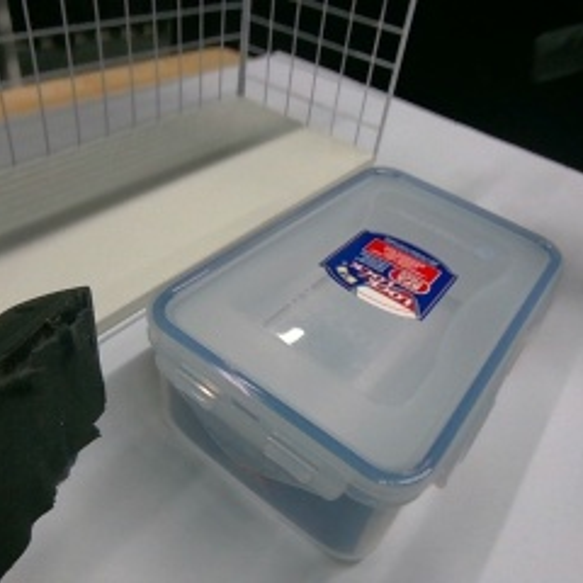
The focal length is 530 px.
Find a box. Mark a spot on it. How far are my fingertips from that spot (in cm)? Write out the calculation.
Where the fingertips would meet: pixel (353, 326), depth ~ 11.4 cm
Box: pixel (336, 336), depth ~ 20.4 cm
Forward = object depth - fingertip depth = 20.4 - 11.4 = 9.0 cm
Right of the fingertips ~ 0.1 cm
Down from the fingertips ~ 1.0 cm
Straight-line distance = sqrt(forward**2 + right**2 + down**2) = sqrt(9.0**2 + 0.1**2 + 1.0**2) = 9.1 cm
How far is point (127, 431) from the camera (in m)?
0.23
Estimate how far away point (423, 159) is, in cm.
50.1
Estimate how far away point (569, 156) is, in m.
0.57
